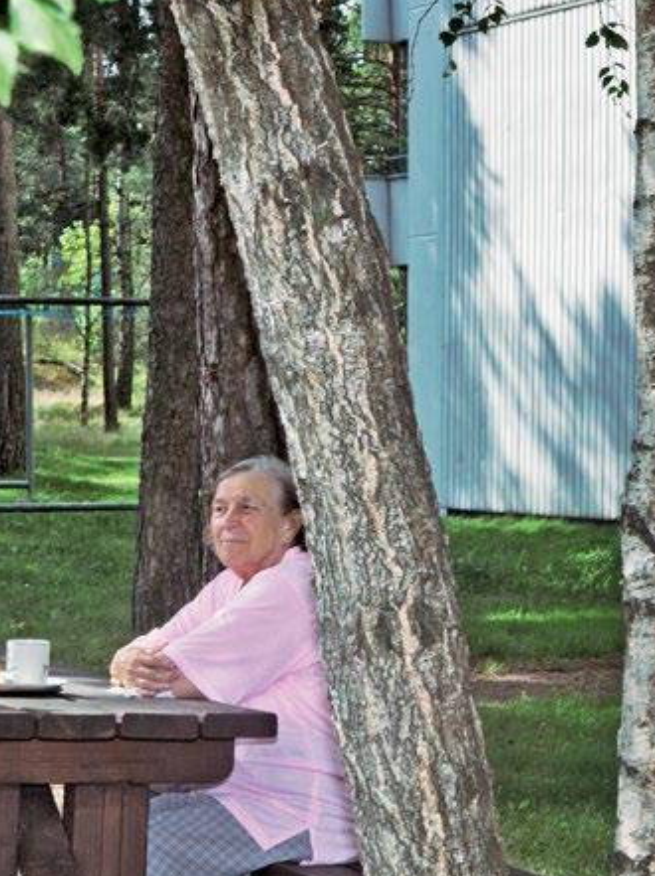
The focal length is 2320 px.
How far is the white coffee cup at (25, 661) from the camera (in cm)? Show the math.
Opposite edges: (27, 638), (27, 683)
True span: about 10.5 cm
Span in pixels = 683 - 638 = 45 px
Distance = focal length * true span / span in pixels = 2320 * 10.5 / 45 = 541.3 cm
